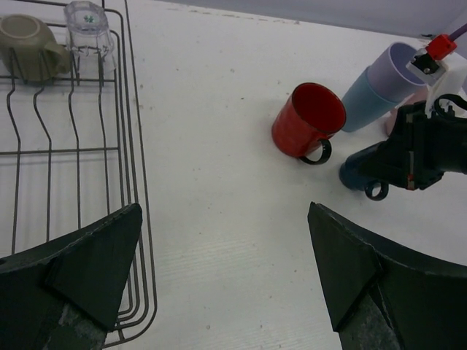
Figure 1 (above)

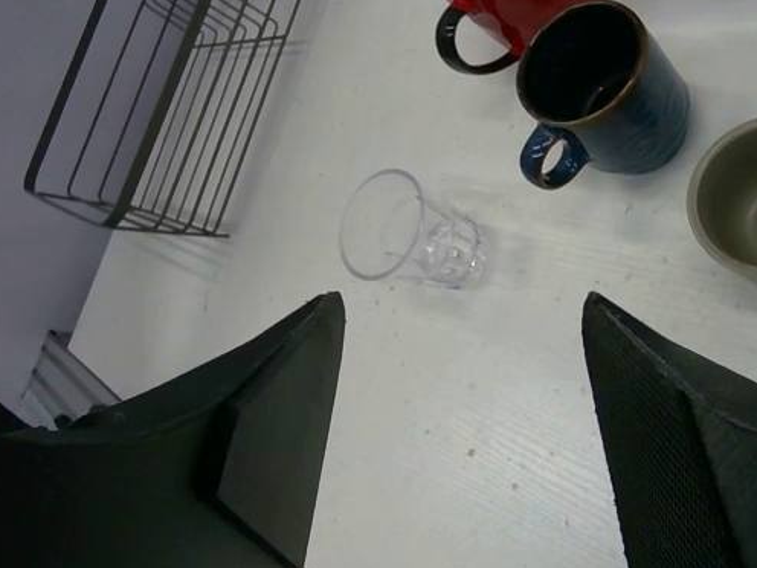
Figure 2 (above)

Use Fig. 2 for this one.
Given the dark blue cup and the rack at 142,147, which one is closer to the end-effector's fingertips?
the dark blue cup
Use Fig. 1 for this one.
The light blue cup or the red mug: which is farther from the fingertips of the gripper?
the light blue cup
